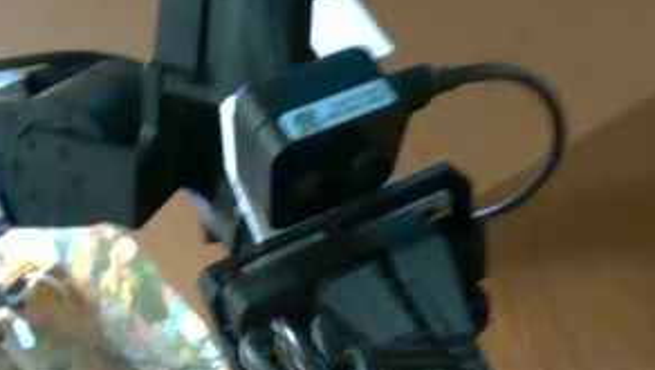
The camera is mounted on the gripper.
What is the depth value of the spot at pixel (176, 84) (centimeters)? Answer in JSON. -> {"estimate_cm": 29.5}
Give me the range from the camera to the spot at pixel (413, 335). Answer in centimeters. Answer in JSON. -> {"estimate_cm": 21.3}
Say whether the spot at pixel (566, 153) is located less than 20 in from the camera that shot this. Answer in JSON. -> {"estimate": false}
